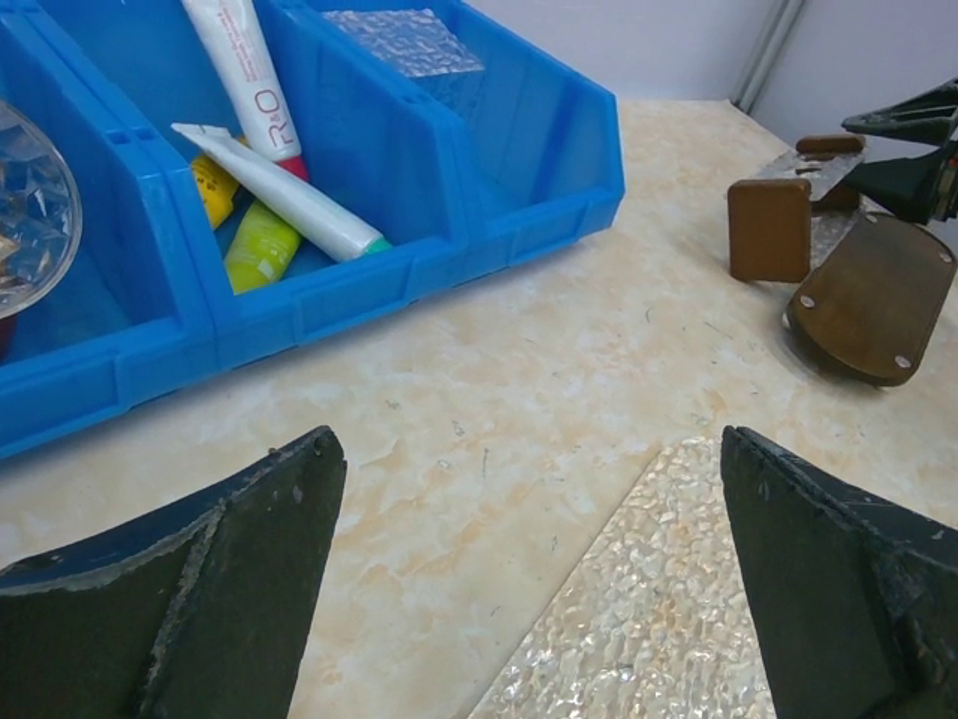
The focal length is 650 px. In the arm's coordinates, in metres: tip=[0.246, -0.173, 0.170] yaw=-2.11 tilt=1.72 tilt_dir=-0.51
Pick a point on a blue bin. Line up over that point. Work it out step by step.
Blue bin: pixel (113, 340)
Where the gripper would land: (439, 706)
Gap right in the picture ≈ -0.156 m
Gap up in the picture ≈ 0.105 m
Picture right, in the arm's axes = (cos(yaw), sin(yaw)) = (cos(-2.11), sin(-2.11)) = (-0.513, -0.858)
Picture up, in the arm's axes = (-sin(yaw), cos(yaw)) = (0.858, -0.513)
Move = gap right × picture right + gap up × picture up = -0.156 × (-0.513, -0.858) + 0.105 × (0.858, -0.513) = (0.170, 0.080) m
New position = tip + move = (0.246, -0.173) + (0.170, 0.080) = (0.416, -0.093) m
Distance to move = √(0.170² + 0.080²) = 0.188 m
Lined up to begin with (within 0.02 m)? 0.188 ≥ 0.02, so no
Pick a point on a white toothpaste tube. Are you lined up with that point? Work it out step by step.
White toothpaste tube: pixel (249, 53)
Where the gripper would land: (439, 706)
Gap right in the picture ≈ -0.174 m
Gap up in the picture ≈ 0.339 m
Picture right, in the arm's axes = (cos(yaw), sin(yaw)) = (cos(-2.11), sin(-2.11)) = (-0.513, -0.858)
Picture up, in the arm's axes = (-sin(yaw), cos(yaw)) = (0.858, -0.513)
Move = gap right × picture right + gap up × picture up = -0.174 × (-0.513, -0.858) + 0.339 × (0.858, -0.513) = (0.380, -0.025) m
New position = tip + move = (0.246, -0.173) + (0.380, -0.025) = (0.626, -0.198) m
Distance to move = √(0.380² + (-0.025)²) = 0.381 m
Lined up (within 0.02 m)? 0.381 ≥ 0.02, so no
